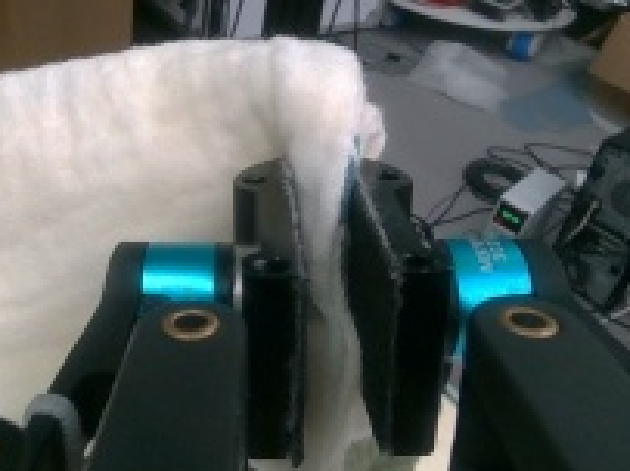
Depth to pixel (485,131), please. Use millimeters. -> It's about 2213 millimeters away.
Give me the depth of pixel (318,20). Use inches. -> Roughly 49.6 inches from the viewpoint.
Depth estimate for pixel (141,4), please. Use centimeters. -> That's 231.1 centimeters.
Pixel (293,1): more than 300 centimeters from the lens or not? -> No.
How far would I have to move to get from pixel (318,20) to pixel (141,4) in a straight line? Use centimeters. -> 129.1 centimeters
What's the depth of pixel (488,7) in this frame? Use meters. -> It's roughly 2.620 meters from the lens.
